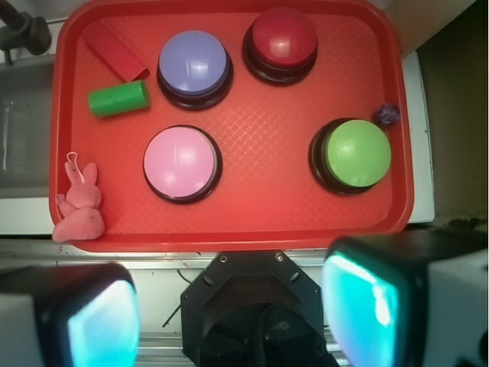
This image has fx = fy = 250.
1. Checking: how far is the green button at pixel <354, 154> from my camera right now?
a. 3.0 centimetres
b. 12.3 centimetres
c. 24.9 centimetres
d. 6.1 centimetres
c.
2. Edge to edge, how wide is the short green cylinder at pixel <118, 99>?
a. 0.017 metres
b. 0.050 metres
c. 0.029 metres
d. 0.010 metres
c.
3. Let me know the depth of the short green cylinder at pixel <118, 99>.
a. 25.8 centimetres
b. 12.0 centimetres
a.
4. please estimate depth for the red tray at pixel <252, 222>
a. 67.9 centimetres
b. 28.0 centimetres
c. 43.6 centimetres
b.
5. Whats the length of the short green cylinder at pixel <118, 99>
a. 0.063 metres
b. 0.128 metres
a.
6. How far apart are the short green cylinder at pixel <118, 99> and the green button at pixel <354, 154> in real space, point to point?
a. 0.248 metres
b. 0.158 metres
a.
